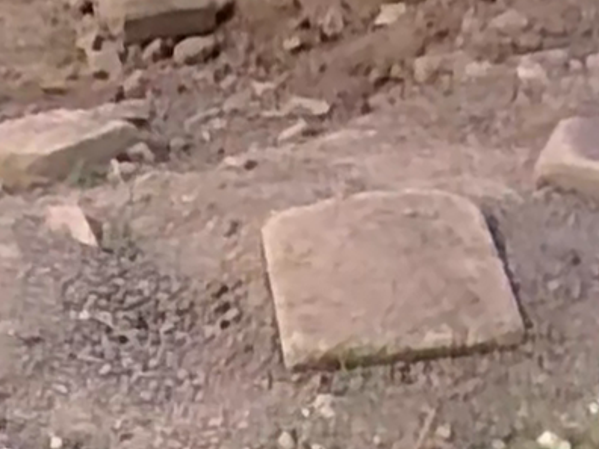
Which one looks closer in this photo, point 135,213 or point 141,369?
point 141,369

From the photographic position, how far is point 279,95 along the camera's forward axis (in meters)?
1.68

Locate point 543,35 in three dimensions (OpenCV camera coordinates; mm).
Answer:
(320, -249, 1544)

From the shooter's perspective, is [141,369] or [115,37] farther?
[115,37]

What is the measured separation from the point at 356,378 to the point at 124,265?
11.37 inches

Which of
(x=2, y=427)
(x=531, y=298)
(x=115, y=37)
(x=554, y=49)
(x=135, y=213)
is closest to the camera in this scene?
(x=2, y=427)

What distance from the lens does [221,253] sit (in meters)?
1.07

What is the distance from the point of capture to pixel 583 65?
1412mm

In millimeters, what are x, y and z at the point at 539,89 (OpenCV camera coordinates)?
(278, -157, 1366)

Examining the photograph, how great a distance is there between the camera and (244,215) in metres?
1.12

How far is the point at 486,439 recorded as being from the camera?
892mm

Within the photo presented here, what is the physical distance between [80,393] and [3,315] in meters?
0.12

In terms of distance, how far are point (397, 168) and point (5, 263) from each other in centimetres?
43.8

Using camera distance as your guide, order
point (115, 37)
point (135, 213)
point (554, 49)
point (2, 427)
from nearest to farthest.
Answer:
point (2, 427) < point (135, 213) < point (554, 49) < point (115, 37)

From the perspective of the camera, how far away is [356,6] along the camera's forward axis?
5.745 feet

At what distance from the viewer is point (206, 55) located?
182.6cm

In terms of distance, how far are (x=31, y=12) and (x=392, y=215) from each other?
1152 mm

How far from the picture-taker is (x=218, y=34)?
184.9 cm

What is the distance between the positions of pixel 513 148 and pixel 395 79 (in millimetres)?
335

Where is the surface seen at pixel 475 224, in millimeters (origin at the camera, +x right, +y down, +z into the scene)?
(156, 1, 1031)

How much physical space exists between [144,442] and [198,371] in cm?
9.3

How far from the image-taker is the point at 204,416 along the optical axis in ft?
2.95
